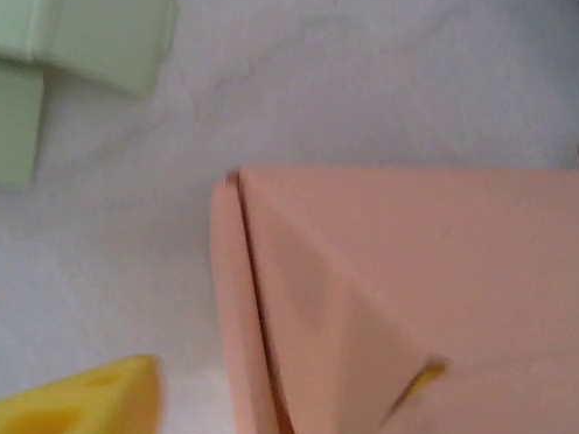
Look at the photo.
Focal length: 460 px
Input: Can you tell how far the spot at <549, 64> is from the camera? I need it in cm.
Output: 20.5
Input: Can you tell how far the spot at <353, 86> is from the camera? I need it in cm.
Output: 17.6
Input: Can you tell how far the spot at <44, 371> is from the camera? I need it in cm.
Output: 14.4
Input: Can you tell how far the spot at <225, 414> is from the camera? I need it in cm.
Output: 16.1
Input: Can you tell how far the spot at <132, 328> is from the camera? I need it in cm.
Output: 15.2
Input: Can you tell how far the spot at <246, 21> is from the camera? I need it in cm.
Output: 16.4
